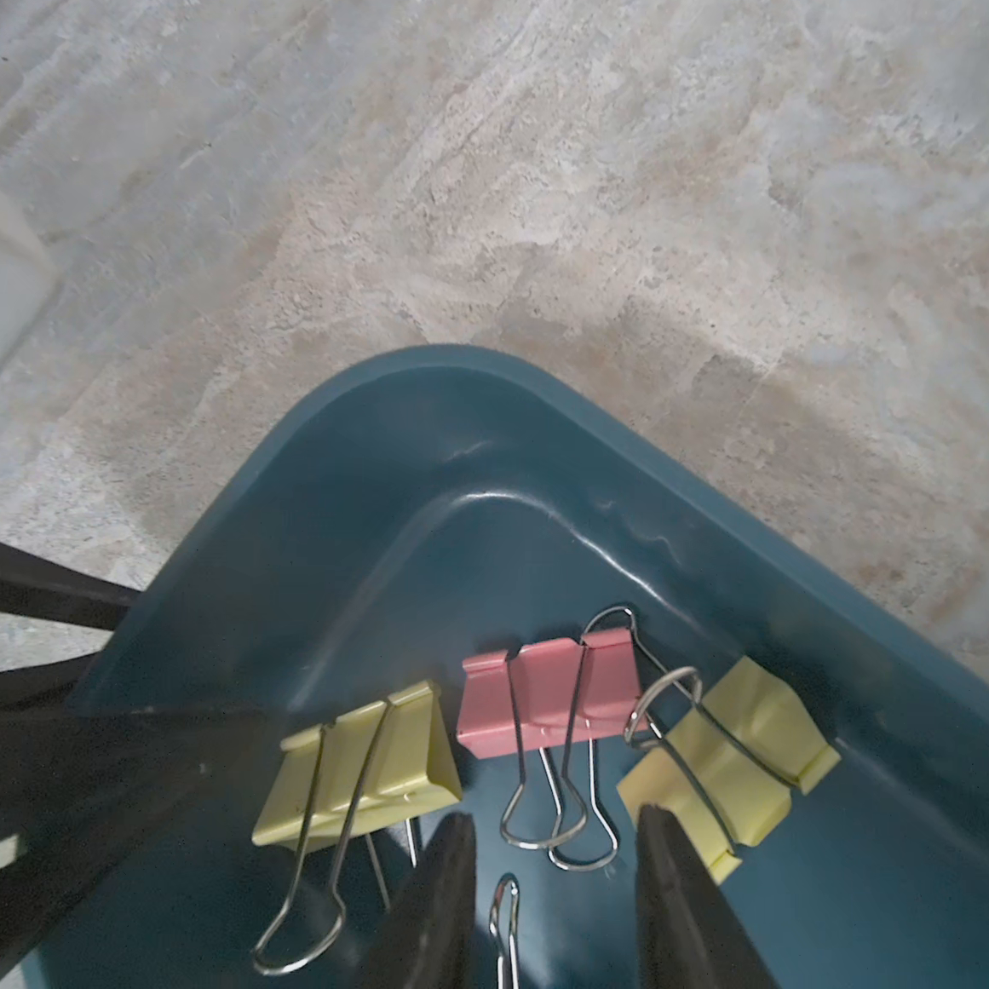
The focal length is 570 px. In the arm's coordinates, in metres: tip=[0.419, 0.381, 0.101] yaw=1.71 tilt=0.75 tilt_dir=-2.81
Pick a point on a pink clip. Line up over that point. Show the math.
Pink clip: at (543, 667)
Where the gripper would land: (602, 769)
Gap right in the image ≈ -0.015 m
Gap up in the image ≈ 0.026 m
Image right, in the arm's axes = (cos(yaw), sin(yaw)) = (cos(1.71), sin(1.71)) = (-0.139, 0.990)
Image up, in the arm's axes = (-sin(yaw), cos(yaw)) = (-0.990, -0.139)
Move = gap right × image right + gap up × image up = -0.015 × (-0.139, 0.990) + 0.026 × (-0.990, -0.139) = (-0.024, -0.018) m
Target = tip + move = (0.419, 0.381) + (-0.024, -0.018) = (0.395, 0.363) m
Distance to move = √((-0.024)² + (-0.018)²) = 0.030 m
Lined up before the move (within 0.02 m)? 0.030 ≥ 0.02, so no
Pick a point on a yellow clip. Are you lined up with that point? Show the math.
Yellow clip: at (412, 784)
Where the gripper would land: (602, 769)
Gap right in the image ≈ -0.047 m
Gap up in the image ≈ -0.002 m
Image right, in the arm's axes = (cos(yaw), sin(yaw)) = (cos(1.71), sin(1.71)) = (-0.139, 0.990)
Image up, in the arm's axes = (-sin(yaw), cos(yaw)) = (-0.990, -0.139)
Move = gap right × image right + gap up × image up = -0.047 × (-0.139, 0.990) + (-0.002) × (-0.990, -0.139) = (0.009, -0.046) m
Target = tip + move = (0.419, 0.381) + (0.009, -0.046) = (0.428, 0.335) m
Distance to move = √(0.009² + (-0.046)²) = 0.047 m
Lined up (within 0.02 m)? 0.047 ≥ 0.02, so no
